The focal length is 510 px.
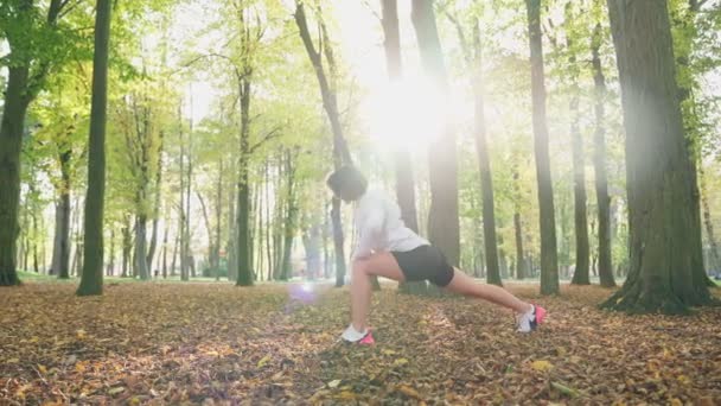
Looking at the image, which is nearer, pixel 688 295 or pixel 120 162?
pixel 688 295

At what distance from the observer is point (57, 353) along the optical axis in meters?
4.61

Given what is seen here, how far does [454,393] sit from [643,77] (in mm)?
5531

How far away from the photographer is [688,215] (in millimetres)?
6590

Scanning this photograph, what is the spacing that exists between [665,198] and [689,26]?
22.2 ft

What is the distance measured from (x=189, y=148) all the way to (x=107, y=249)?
17.8m

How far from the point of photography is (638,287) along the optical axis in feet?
22.4

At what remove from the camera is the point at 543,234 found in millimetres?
11398

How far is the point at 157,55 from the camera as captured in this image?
18547 millimetres

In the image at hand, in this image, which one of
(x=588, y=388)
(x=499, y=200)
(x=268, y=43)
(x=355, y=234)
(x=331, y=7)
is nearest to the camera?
(x=588, y=388)

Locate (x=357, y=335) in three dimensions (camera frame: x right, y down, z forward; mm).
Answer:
(-28, 1230, 4762)

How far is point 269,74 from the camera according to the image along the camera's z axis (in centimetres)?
1781

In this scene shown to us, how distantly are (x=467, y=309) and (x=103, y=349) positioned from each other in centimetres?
505

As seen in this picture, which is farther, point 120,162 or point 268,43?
point 120,162

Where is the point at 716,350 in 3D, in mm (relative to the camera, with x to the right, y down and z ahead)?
(2756, 1142, 3959)

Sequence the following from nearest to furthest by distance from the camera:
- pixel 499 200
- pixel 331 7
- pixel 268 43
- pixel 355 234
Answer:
pixel 331 7 < pixel 268 43 < pixel 499 200 < pixel 355 234

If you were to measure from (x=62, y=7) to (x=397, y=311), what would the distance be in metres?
13.3

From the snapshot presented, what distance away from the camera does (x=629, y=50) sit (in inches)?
275

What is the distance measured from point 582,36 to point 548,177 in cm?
397

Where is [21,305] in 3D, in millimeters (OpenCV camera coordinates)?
(-5471, 1658, 8273)

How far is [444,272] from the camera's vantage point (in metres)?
4.49

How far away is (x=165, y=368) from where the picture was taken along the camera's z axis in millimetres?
4062

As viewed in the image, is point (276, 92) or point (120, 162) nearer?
point (276, 92)
